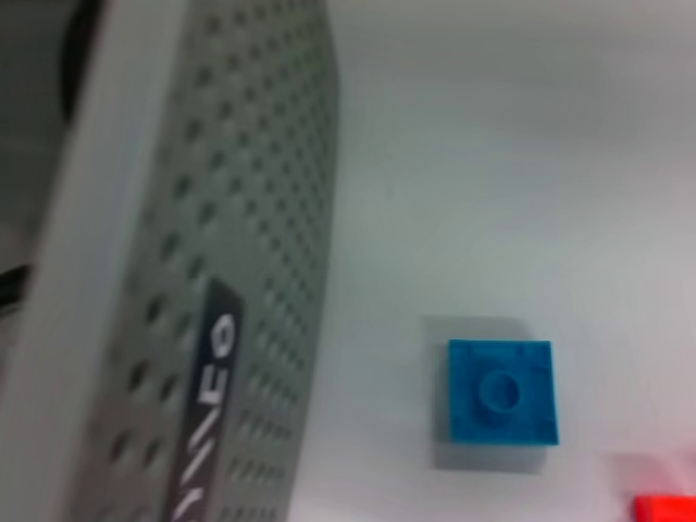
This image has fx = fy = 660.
- What width must the gripper clear to close on the blue block seen at (501, 380)?
A) 119 mm
B) 16 mm
C) 61 mm
D) 31 mm
- D) 31 mm
- I'd like the distance from the camera to the blue block seen at (501, 380).
A) 209 mm
B) 426 mm
C) 869 mm
- A) 209 mm
